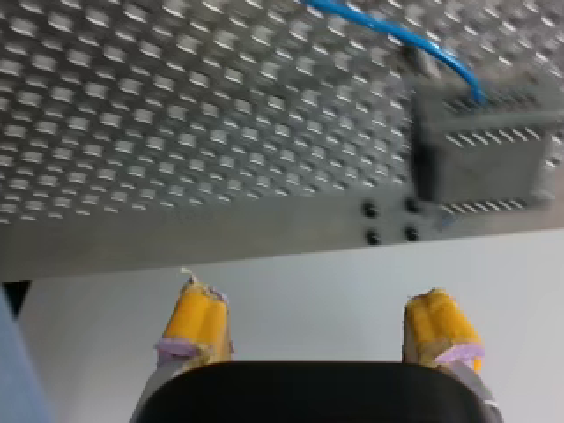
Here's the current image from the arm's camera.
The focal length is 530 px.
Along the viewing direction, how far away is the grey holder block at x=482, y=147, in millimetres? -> 166 millimetres
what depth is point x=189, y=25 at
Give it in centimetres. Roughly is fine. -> 28 centimetres
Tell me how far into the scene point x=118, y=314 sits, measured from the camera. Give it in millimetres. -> 861 millimetres
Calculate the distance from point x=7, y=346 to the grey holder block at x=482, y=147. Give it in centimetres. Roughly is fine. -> 64 centimetres
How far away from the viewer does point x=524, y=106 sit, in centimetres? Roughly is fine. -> 16 centimetres
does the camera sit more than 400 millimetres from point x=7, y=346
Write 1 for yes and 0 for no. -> 1
